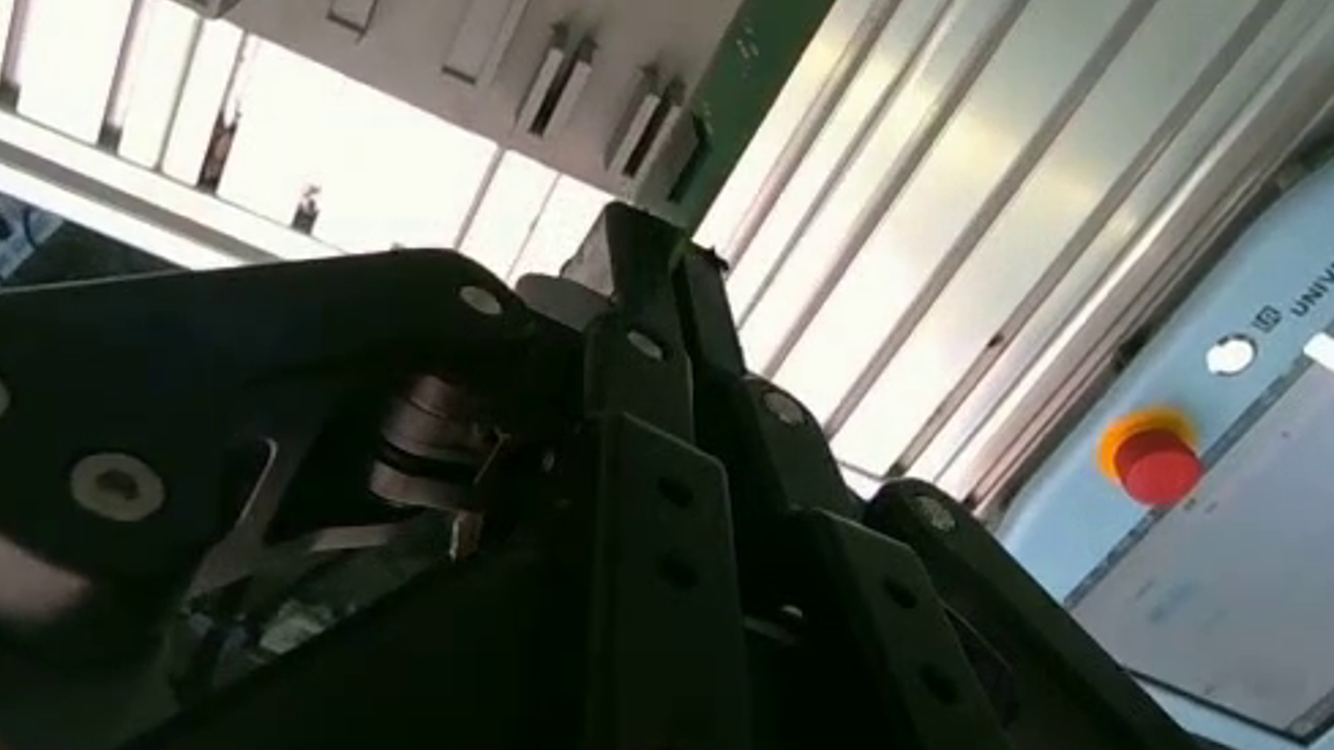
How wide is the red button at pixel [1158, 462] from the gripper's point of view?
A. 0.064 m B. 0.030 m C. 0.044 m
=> B. 0.030 m
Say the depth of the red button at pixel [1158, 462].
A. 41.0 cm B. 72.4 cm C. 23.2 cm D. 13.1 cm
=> A. 41.0 cm
